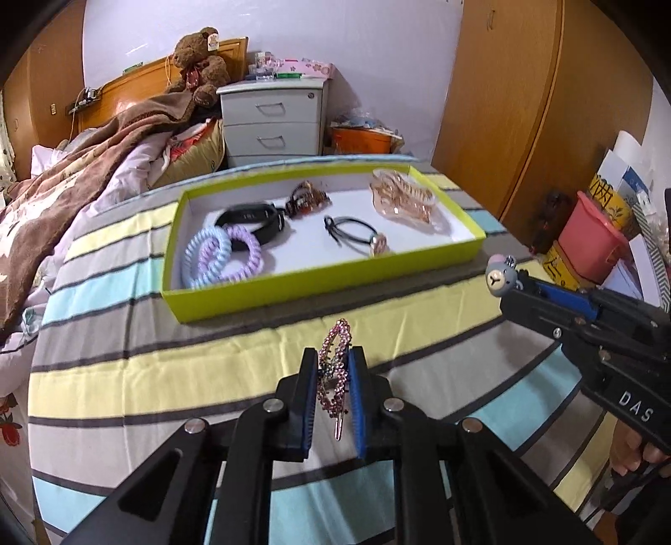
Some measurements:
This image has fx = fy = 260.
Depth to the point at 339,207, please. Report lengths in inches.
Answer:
Maybe 10.5 in.
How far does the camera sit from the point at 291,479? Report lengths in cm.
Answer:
About 11.0 cm from the camera.
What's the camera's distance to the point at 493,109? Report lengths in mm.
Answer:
Looks like 577 mm.
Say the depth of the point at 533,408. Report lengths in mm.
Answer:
Roughly 136 mm from the viewpoint.
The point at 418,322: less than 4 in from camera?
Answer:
no
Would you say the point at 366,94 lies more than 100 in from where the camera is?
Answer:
no
